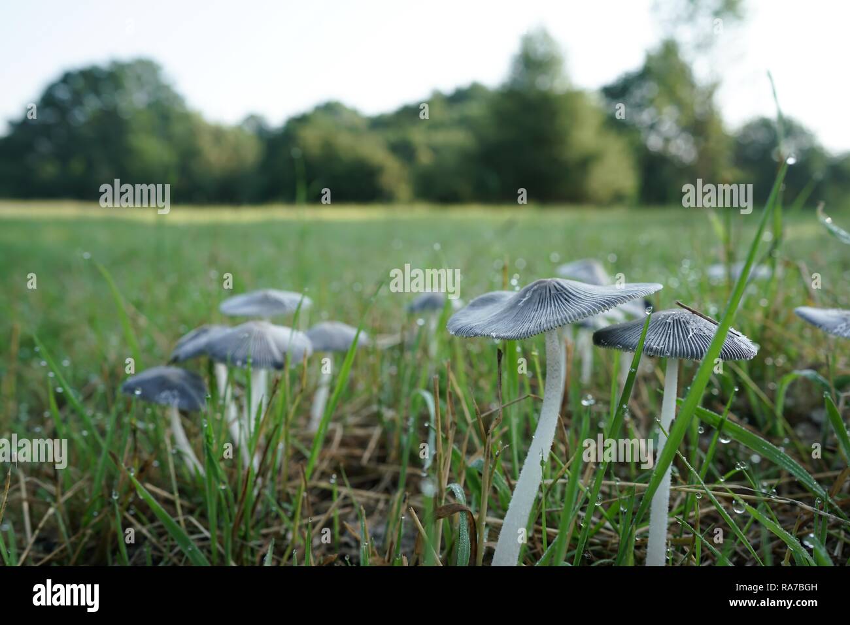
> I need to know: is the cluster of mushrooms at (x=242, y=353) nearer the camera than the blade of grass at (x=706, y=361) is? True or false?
False
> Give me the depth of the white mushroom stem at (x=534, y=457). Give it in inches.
5.5 in.
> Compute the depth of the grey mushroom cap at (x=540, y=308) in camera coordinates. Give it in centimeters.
14.2 cm.
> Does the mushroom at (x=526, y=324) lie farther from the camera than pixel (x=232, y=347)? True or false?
False
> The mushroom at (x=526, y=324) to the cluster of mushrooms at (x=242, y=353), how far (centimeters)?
Around 10.5 cm.
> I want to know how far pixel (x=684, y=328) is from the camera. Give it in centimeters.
I'd say 14.9 cm.
